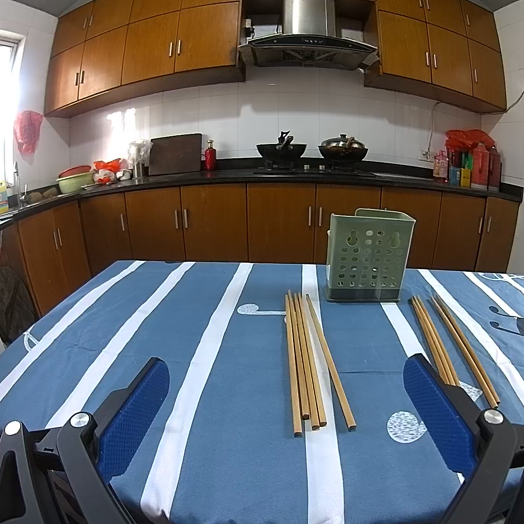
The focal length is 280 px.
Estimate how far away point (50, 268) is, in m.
1.20
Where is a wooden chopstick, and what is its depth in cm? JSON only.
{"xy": [316, 323], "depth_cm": 39.3}
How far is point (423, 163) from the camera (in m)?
1.95
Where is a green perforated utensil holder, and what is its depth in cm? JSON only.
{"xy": [370, 241], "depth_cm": 41.5}
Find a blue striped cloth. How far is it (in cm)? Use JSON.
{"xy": [219, 472], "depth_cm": 18.3}
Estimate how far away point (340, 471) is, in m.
0.19
